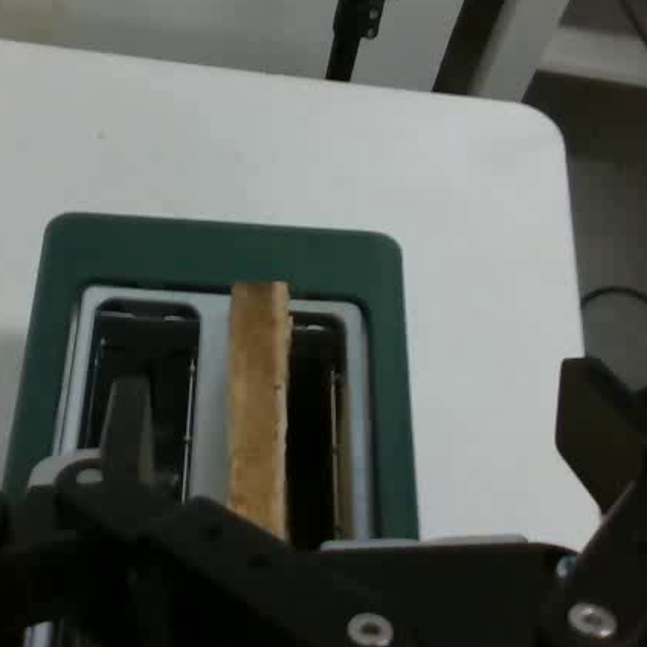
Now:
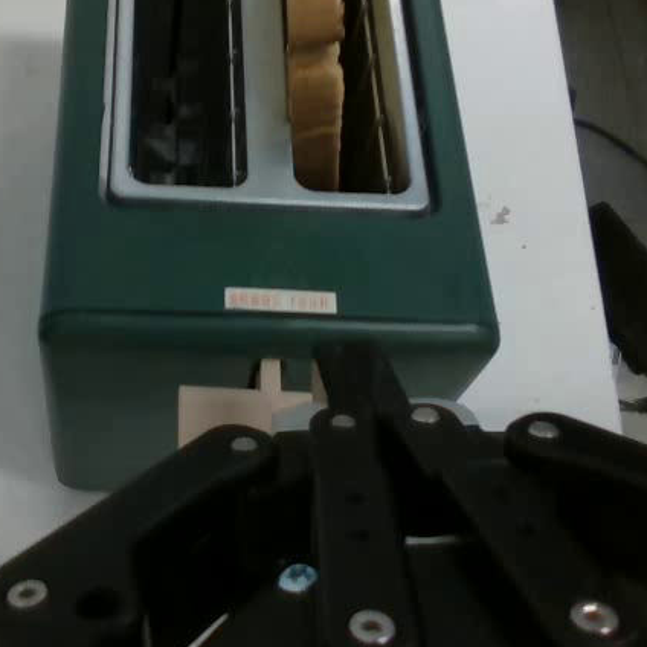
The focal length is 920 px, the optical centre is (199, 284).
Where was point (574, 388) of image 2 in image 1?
out of view
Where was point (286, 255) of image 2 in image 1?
out of view
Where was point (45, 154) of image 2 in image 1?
hidden
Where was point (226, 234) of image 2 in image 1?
out of view
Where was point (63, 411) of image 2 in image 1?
out of view
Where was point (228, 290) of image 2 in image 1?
out of view
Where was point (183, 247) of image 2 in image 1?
out of view
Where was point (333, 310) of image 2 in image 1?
out of view
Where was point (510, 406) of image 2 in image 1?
out of view
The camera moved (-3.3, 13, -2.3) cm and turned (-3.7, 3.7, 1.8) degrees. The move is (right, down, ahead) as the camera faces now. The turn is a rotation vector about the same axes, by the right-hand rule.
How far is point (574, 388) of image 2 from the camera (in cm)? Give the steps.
In image 1: out of view, so can't triangulate
Depth ≈ 44.4 cm
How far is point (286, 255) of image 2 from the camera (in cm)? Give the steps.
In image 1: out of view, so can't triangulate
Depth ≈ 26.7 cm
